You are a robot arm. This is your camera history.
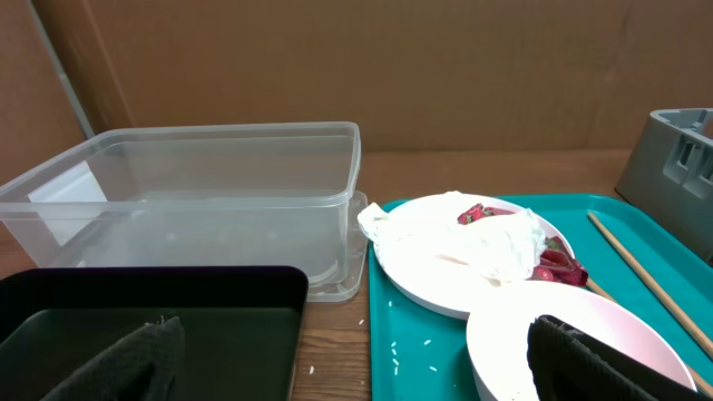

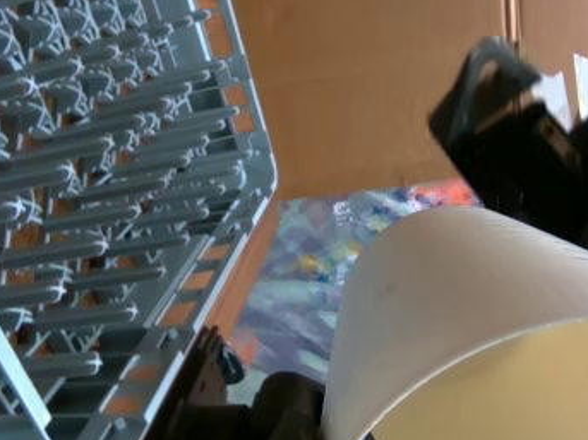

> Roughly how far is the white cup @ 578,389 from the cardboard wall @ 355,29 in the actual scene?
Approximately 0.809 m.
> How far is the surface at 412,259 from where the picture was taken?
Approximately 0.110 m.
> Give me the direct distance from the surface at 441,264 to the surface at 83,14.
Approximately 0.475 m.
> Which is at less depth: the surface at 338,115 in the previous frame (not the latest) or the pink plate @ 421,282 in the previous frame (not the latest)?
The pink plate @ 421,282 in the previous frame (not the latest).
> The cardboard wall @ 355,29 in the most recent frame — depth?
Approximately 0.860 m.
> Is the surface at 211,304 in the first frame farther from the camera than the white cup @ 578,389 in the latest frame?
Yes.
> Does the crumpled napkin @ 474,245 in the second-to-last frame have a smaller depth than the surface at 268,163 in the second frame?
Yes.
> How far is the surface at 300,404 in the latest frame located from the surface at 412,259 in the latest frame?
Approximately 0.436 m.
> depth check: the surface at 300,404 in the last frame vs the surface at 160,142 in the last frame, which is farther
The surface at 160,142 in the last frame.
